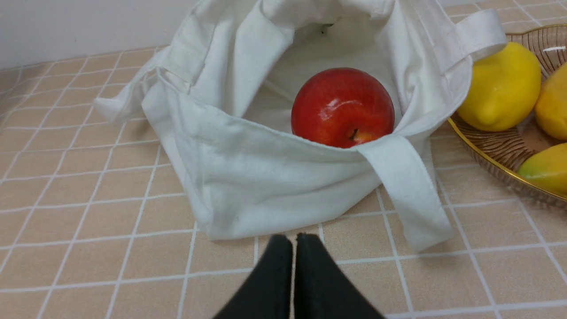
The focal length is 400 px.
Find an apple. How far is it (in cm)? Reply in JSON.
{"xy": [342, 107], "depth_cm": 28.0}
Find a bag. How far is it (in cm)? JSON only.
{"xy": [248, 173], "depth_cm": 23.2}
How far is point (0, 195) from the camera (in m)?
0.342
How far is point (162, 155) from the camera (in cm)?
36.3
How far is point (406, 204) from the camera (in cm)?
20.8
